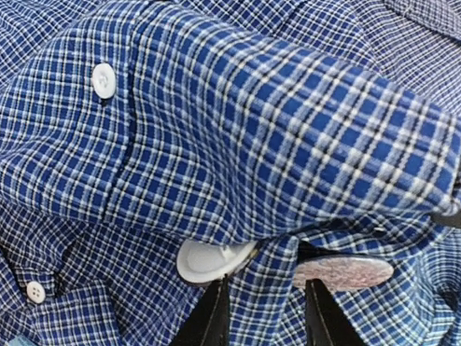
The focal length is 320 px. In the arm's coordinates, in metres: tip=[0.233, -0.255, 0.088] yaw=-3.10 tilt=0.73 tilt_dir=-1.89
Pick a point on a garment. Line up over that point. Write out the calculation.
Garment: pixel (326, 113)
Spot straight below the gripper: (257, 283)
Error right in the image ≈ 0.003 m
Error up in the image ≈ 0.050 m
Image right, in the arm's axes = (cos(yaw), sin(yaw)) = (cos(-3.10), sin(-3.10)) = (-0.999, -0.042)
Image up, in the arm's axes = (-sin(yaw), cos(yaw)) = (0.042, -0.999)
Move = error right × image right + error up × image up = 0.003 × (-0.999, -0.042) + 0.050 × (0.042, -0.999) = (-0.001, -0.050) m
Target = tip + move = (0.233, -0.255) + (-0.001, -0.050) = (0.232, -0.305) m
Length of the move = √((-0.001)² + (-0.050)²) = 0.050 m
Lined up to begin with (within 0.02 m)? 0.050 ≥ 0.02, so no
